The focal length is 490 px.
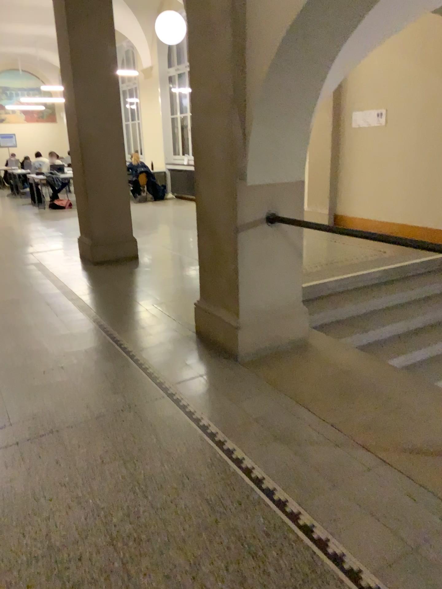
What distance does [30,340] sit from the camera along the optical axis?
12.1ft

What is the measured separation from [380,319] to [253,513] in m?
3.27

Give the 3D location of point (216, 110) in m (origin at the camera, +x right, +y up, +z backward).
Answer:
(-0.02, 1.09, -2.99)

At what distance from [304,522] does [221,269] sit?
1757 millimetres

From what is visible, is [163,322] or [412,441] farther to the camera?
[163,322]

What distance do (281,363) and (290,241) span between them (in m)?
0.82

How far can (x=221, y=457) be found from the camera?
2.26 meters

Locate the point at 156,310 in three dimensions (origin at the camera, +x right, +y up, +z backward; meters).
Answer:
(-0.56, -0.20, -4.27)

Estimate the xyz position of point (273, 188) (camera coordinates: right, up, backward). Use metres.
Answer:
(0.34, 0.63, -3.10)

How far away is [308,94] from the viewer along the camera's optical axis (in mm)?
2863

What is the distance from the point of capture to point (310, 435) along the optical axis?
2.41m

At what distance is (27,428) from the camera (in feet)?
8.48

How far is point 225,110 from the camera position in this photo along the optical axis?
9.46 feet

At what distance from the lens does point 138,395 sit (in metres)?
2.86

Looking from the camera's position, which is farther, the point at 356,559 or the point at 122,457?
the point at 122,457

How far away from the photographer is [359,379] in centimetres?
296

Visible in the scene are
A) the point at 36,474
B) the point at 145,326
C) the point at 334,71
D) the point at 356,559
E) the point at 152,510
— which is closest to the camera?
the point at 356,559

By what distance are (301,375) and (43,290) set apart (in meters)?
2.95

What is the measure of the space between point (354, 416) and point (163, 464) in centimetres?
103

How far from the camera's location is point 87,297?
4.64 m

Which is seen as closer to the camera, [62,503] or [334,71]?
[62,503]

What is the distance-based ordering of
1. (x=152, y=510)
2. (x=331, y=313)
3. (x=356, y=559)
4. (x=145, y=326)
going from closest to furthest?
(x=356, y=559) < (x=152, y=510) < (x=145, y=326) < (x=331, y=313)

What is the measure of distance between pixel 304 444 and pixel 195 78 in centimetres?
236
